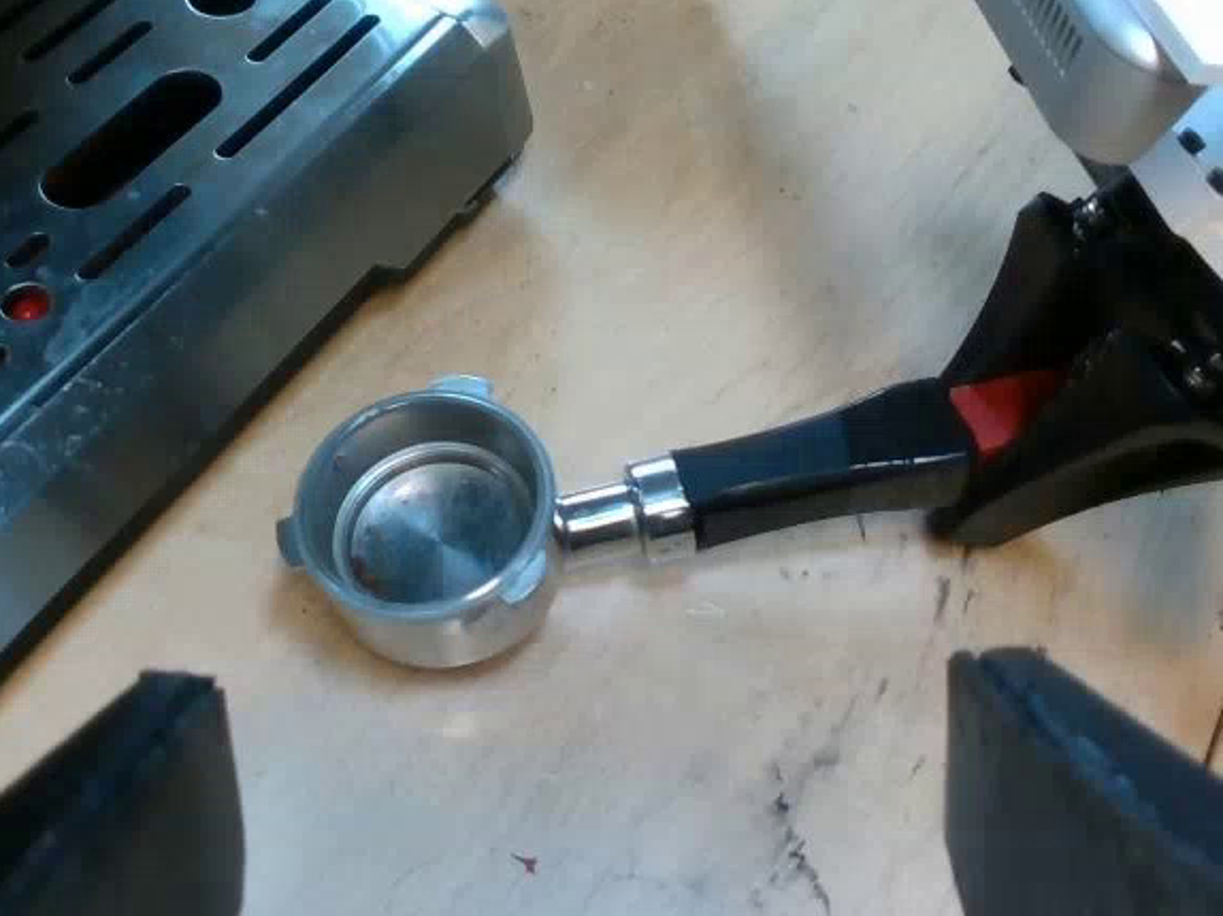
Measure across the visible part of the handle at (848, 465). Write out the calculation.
Real span ≈ 6.9 cm
Endpoints: (694, 510), (968, 431)
Span in pixels = √((968 - 694)² + (510 - 431)²) = 285 px
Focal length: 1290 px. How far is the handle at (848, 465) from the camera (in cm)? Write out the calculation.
Distance from the camera = focal length · real span / span in pixels = 1290 · 6.9 / 285 = 31.2 cm
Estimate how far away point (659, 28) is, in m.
0.453
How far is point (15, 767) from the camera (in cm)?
29.1
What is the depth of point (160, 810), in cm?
10.1
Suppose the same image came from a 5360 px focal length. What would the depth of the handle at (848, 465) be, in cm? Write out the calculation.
Distance from the camera = focal length · real span / span in pixels = 5360 · 6.9 / 285 = 129.8 cm
